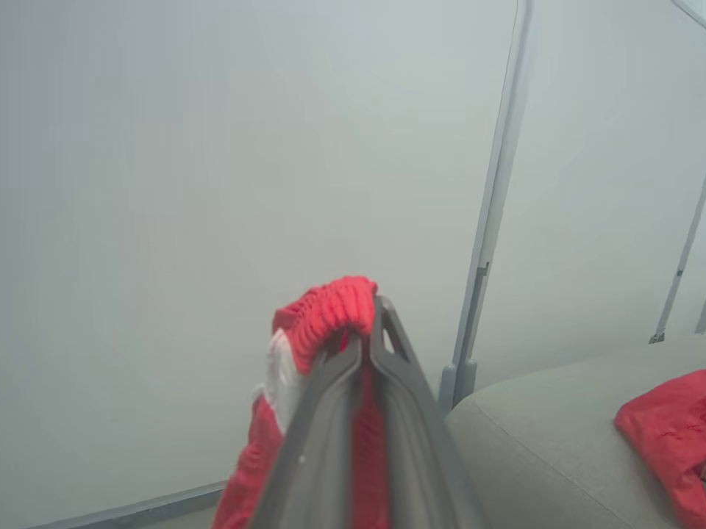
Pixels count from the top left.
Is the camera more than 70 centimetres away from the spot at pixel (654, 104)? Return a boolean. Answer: True
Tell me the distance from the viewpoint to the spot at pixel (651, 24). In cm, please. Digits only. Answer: 80.1
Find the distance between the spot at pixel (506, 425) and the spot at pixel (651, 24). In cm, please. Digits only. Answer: 99.6
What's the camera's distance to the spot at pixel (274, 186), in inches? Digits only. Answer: 23.1
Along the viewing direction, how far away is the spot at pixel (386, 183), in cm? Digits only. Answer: 67.5
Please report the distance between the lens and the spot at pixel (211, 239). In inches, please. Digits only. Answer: 22.3
